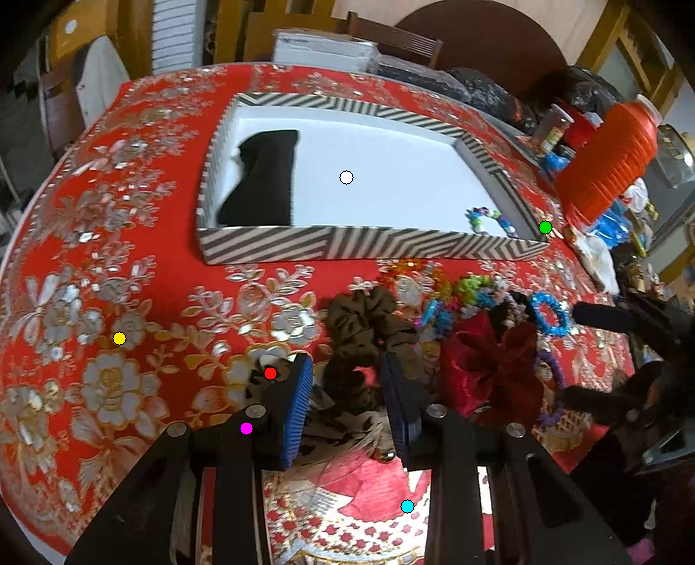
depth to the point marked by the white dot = 9 inches
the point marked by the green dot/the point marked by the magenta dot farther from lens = The point marked by the green dot
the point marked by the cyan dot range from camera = 5 inches
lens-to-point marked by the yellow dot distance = 5 inches
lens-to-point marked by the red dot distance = 6 inches
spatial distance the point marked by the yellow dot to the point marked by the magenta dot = 5 inches
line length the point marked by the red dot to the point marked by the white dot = 7 inches
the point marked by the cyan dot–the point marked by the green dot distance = 16 inches
